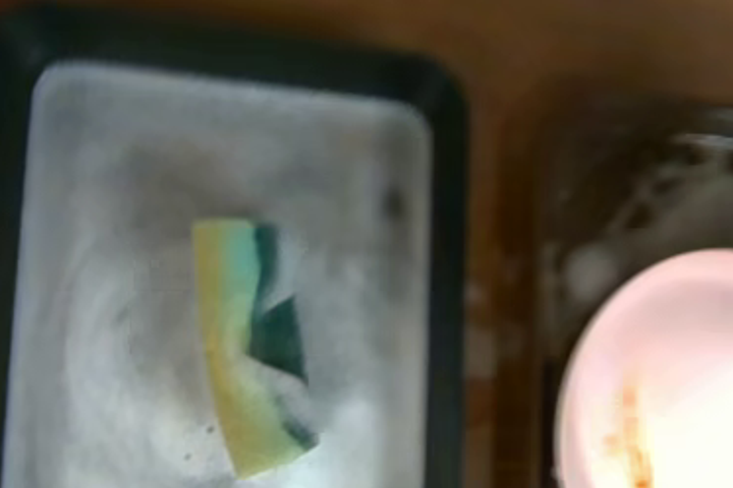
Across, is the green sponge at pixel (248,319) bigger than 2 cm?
yes
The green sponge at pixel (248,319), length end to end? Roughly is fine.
about 9 cm
